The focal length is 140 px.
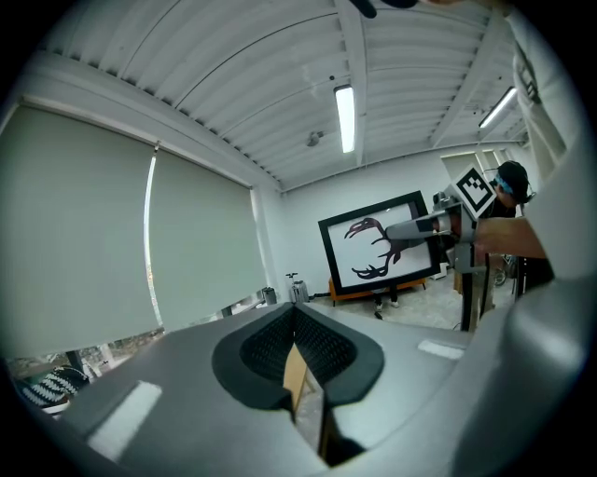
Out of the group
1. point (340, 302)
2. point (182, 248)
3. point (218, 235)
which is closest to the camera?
point (182, 248)

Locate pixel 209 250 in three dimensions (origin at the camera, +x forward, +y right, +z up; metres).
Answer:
(1.535, -1.023, -0.174)

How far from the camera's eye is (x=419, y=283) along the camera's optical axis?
2.009 meters

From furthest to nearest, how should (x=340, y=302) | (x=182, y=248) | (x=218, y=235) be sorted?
1. (x=340, y=302)
2. (x=218, y=235)
3. (x=182, y=248)

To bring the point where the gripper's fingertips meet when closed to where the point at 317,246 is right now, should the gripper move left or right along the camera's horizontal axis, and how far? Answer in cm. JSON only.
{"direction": "right", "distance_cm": 51.2}

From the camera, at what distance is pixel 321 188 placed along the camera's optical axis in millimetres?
3208

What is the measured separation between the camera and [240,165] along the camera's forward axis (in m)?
2.032

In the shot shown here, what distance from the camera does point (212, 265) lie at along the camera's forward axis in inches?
59.55

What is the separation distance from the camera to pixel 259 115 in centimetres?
143.9

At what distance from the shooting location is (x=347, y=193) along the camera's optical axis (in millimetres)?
2996

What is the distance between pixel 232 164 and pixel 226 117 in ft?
2.367

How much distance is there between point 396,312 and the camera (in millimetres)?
1619

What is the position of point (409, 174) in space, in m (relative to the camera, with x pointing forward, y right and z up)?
(2.486, 2.568, 1.367)

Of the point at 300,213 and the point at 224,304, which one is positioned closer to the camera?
the point at 224,304

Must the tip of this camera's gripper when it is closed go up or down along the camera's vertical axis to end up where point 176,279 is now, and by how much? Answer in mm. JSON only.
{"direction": "down", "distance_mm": 365}

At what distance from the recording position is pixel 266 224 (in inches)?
98.66

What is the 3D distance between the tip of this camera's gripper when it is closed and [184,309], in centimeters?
158.1

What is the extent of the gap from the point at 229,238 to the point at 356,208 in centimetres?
259.1

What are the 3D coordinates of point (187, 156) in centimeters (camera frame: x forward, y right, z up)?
(136.8, -133.4, 99.7)

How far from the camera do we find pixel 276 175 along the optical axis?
2995 millimetres

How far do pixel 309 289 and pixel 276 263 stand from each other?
1.261 m

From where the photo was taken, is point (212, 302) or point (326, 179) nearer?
point (212, 302)

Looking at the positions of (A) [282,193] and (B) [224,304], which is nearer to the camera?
(B) [224,304]

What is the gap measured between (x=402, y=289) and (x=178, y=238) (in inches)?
139.16

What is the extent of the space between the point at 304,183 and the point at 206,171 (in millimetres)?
2114

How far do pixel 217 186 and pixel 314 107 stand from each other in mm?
1736

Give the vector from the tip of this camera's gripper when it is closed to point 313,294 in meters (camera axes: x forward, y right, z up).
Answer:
(3.081, 0.443, -1.362)
